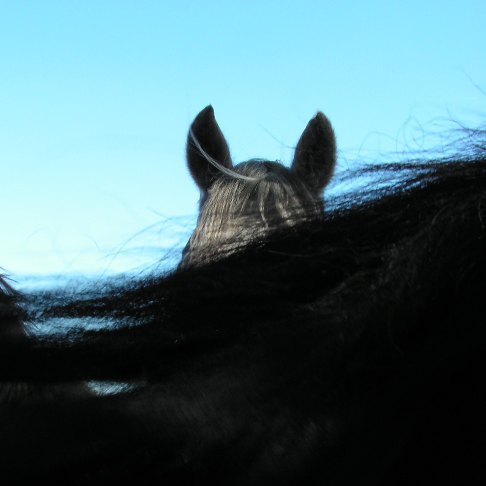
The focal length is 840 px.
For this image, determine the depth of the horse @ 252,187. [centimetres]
122.5cm
